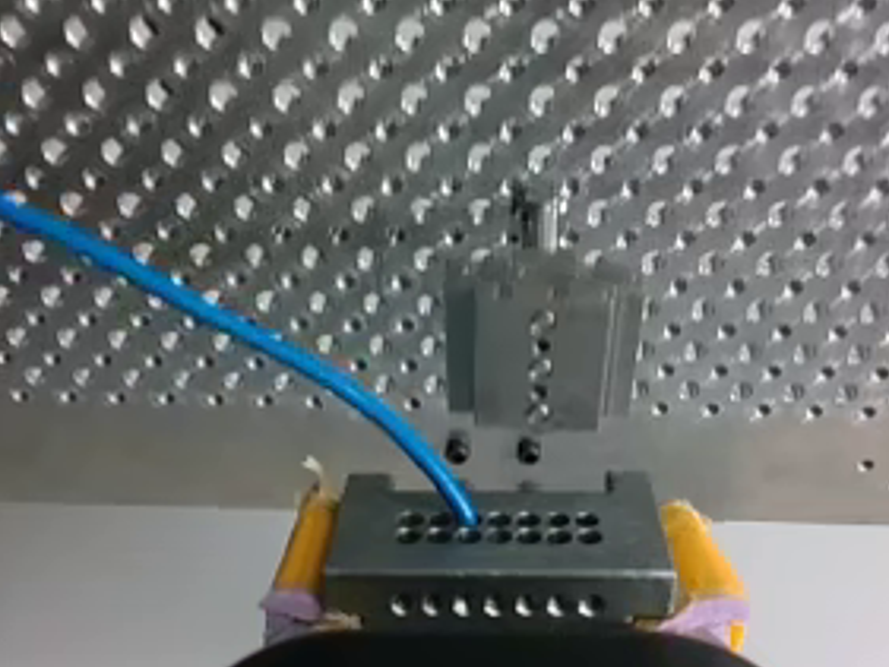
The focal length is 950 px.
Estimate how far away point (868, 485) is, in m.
0.403
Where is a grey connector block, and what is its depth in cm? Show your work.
Pixel: (542, 311)
Opposite edges: (447, 339), (637, 339)
Size in the image = 637 - 447 = 190 px
True size: about 4.4 cm
Distance = focal length * true size / size in the image = 950 * 4.4 / 190 = 22.0 cm
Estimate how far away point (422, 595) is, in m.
0.112
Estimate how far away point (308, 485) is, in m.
0.419
